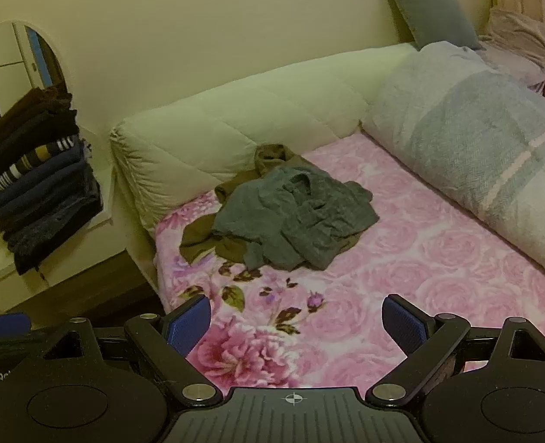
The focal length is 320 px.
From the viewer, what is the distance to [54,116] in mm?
647

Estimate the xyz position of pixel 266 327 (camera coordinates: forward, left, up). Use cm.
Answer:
(60.5, 1.3, -20.6)

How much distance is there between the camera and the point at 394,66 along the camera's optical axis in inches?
42.28

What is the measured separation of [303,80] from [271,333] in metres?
0.822

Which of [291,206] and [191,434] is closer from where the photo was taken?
[191,434]

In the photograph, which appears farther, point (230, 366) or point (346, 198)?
point (346, 198)

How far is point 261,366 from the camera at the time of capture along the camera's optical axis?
0.540 m

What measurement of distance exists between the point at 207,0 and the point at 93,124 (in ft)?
1.874

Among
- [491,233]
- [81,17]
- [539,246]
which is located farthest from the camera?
[81,17]

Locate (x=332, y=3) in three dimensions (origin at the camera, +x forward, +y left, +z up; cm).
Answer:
(103.7, -21.7, 84.9)

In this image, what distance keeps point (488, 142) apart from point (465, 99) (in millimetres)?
187

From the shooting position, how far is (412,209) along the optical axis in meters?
0.778

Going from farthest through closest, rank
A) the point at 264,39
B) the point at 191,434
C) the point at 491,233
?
1. the point at 264,39
2. the point at 491,233
3. the point at 191,434

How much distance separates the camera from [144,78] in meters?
0.950

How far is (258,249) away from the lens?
0.739 meters

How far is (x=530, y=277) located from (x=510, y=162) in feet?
1.001

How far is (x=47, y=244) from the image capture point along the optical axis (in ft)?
2.465

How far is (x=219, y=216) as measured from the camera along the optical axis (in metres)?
0.808

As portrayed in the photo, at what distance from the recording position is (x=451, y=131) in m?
0.770

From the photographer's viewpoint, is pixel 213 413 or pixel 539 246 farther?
pixel 539 246

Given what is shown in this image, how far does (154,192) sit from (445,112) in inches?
36.64

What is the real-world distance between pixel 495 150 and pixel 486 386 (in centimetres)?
85.8

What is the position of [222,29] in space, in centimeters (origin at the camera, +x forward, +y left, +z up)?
(96.2, 18.1, 65.7)
